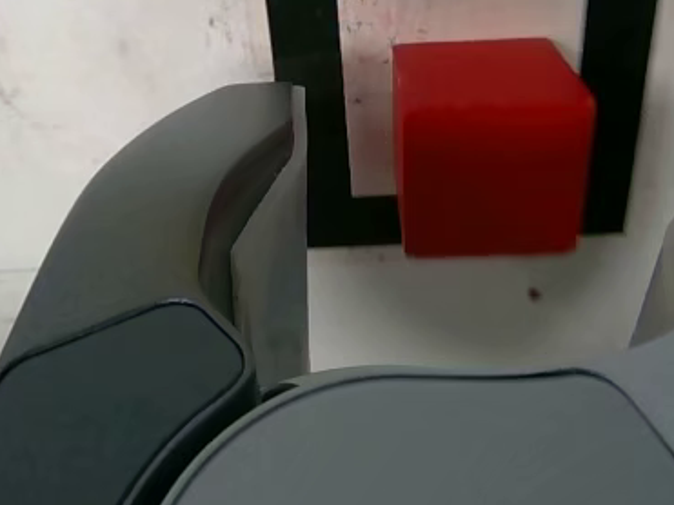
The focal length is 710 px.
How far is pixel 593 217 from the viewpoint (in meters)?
0.216

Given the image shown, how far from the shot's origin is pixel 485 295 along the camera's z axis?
234 millimetres

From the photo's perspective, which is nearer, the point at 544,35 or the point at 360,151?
the point at 544,35

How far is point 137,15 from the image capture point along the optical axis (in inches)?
7.03

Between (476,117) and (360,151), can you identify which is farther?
(360,151)

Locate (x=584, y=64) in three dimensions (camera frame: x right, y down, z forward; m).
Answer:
(0.065, -0.050, 0.188)

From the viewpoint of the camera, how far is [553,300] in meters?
0.235

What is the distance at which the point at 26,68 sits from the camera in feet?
0.614

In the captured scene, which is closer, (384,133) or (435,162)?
(435,162)

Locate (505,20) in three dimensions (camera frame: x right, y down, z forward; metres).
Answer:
(0.043, -0.059, 0.181)

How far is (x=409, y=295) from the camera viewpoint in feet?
0.768

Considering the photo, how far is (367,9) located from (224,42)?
3.9cm

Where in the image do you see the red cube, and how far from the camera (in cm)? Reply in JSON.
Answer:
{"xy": [491, 144], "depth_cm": 15.4}

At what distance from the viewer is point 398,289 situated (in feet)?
0.764

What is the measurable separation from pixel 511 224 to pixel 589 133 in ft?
0.087

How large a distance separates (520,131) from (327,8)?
6.1cm

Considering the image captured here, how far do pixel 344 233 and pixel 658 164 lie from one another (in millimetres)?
92

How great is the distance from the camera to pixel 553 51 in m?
0.175
